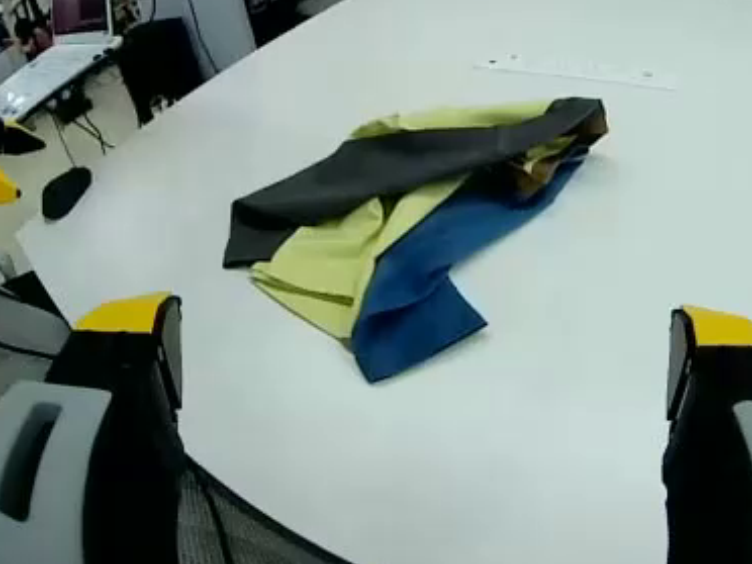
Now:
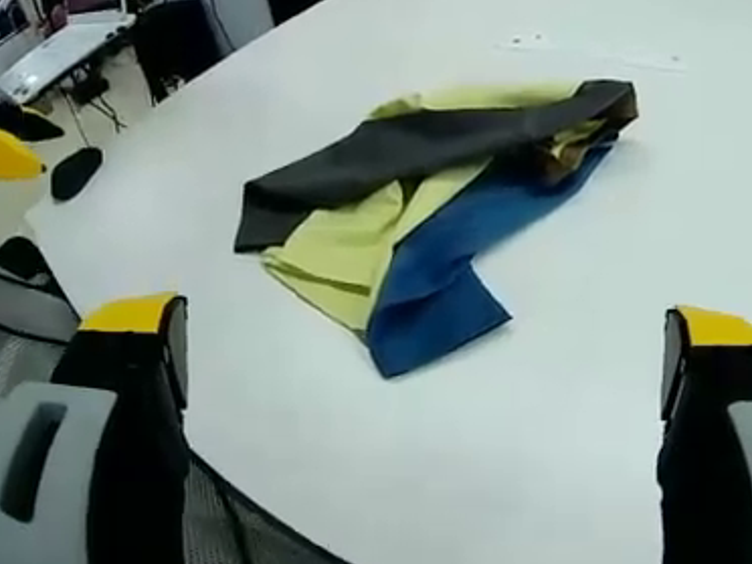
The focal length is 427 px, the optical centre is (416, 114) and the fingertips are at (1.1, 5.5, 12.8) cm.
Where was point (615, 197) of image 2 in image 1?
[588, 208]
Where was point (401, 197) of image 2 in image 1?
[381, 212]
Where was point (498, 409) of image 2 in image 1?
[478, 410]
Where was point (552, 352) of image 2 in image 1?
[533, 358]
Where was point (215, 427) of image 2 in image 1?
[209, 440]
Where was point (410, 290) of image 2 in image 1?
[391, 300]
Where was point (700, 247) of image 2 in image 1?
[673, 254]
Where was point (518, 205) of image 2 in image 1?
[493, 218]
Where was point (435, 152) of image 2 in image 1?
[413, 170]
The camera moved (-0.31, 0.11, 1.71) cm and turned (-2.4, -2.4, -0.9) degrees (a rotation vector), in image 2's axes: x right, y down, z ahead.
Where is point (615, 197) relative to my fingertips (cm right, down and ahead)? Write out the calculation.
Match in image 1: (588, 208)
Lens distortion: too large to triangulate
Estimated depth ≈ 32.4 cm
Right of the camera ≈ 16.6 cm
Down from the camera ≈ 6.9 cm
From the fingertips = (right, down, depth) - fingertips = (16.6, 6.9, 32.4) - (1.1, 5.5, 12.8) = (15.5, 1.4, 19.6) cm
Between the fingers? no
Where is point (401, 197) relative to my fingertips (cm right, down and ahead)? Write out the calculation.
Match in image 1: (381, 212)
Lens distortion: small
Corrected for the turn = (381, 212) rotated by (2.4, 2.4, 0.9) degrees = (398, 193)
Parallax in y = 193 - 197 = -4 px, too small to triangulate
Estimated depth ≈ 33.8 cm
Right of the camera = (x - centre x) × depth / focal length = (401 - 416) × 33.8 / 427 = -1.2 cm
Down from the camera = (y - centre y) × depth / focal length = (197 - 114) × 33.8 / 427 = 6.6 cm
From the fingertips = (right, down, depth) - fingertips = (-1.2, 6.6, 33.8) - (1.1, 5.5, 12.8) = (-2.3, 1.1, 21.0) cm
Between the fingers? no
